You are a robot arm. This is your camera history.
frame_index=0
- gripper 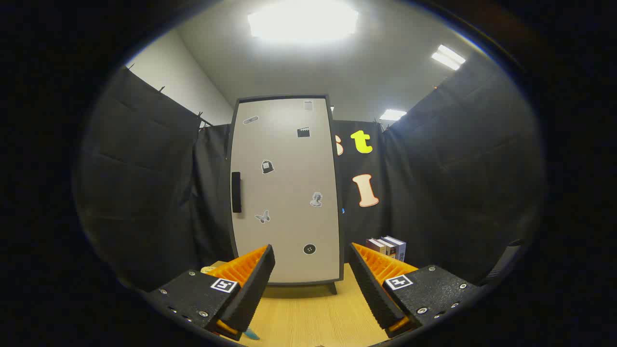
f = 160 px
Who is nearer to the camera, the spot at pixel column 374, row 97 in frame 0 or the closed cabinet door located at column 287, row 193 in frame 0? the closed cabinet door located at column 287, row 193 in frame 0
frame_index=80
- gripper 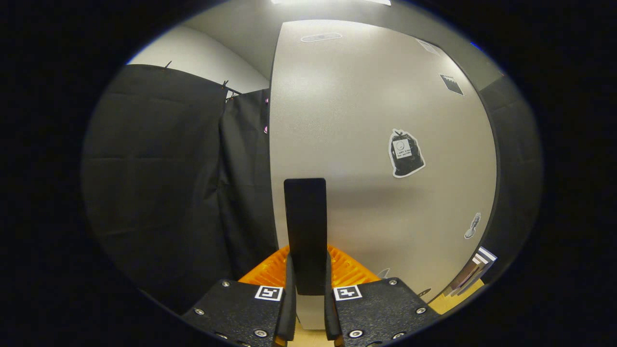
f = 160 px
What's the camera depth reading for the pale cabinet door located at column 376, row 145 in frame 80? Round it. 14 centimeters
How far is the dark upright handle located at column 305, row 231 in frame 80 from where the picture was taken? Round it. 12 centimeters
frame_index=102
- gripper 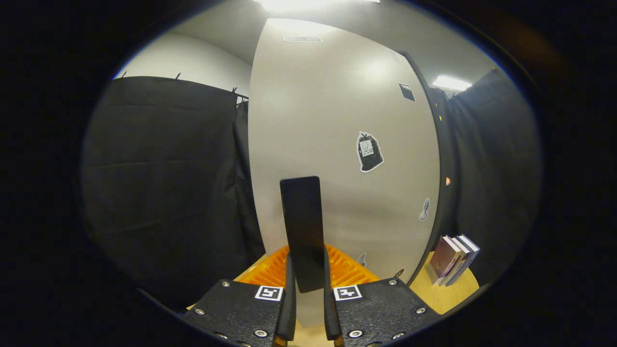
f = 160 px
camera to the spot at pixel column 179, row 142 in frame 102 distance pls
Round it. 70 centimeters
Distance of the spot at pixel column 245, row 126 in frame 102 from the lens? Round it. 115 centimeters
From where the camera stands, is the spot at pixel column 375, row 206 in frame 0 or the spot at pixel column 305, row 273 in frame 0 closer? the spot at pixel column 305, row 273 in frame 0
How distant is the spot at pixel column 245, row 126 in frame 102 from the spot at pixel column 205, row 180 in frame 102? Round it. 59 centimeters
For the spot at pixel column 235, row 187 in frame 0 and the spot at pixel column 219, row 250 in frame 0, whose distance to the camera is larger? the spot at pixel column 219, row 250 in frame 0
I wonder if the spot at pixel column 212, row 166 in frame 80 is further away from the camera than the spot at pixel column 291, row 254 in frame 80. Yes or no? yes
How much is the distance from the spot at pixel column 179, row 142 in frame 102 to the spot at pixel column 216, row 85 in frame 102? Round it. 93 centimeters
